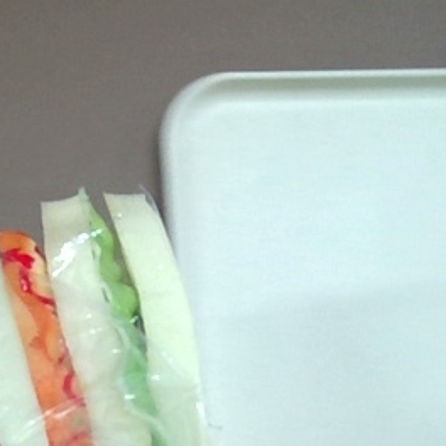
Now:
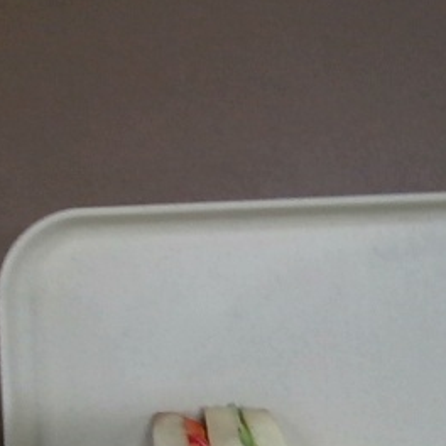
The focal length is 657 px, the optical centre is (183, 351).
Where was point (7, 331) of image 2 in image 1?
[168, 175]
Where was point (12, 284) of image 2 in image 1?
[172, 136]
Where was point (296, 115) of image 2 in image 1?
[393, 11]
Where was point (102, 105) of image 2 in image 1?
out of view
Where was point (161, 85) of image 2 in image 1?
out of view
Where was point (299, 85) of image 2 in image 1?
out of view
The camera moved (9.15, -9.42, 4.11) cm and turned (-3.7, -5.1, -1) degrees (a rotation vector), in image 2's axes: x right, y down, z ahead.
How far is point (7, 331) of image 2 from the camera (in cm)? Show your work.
Same point in image 1: (168, 175)
Lens distortion: small
Corrected for the turn = (168, 175) rotated by (3.7, 5.1, 1) degrees = (230, 128)
Disparity in x = 230 - 7 = 223 px
Pixels from centre = 230 - 183 = 47 px
Depth = (focal length * move right - pixels from centre * move ahead) / disparity = (657 * 9.15 - 47 * 4.11) / 223 = (6011.55 - 193.17) / 223 = 5818.38 / 223 = 26.1 cm
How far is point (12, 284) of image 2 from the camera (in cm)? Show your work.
Same point in image 1: (172, 136)
Lens distortion: small
Corrected for the turn = (172, 136) rotated by (3.7, 5.1, 1) degrees = (235, 88)
Disparity in x = 235 - 12 = 223 px
Pixels from centre = 235 - 183 = 52 px
Depth = (focal length * move right - pixels from centre * move ahead) / disparity = (657 * 9.15 - 52 * 4.11) / 223 = (6011.55 - 213.72) / 223 = 5797.83 / 223 = 26.0 cm
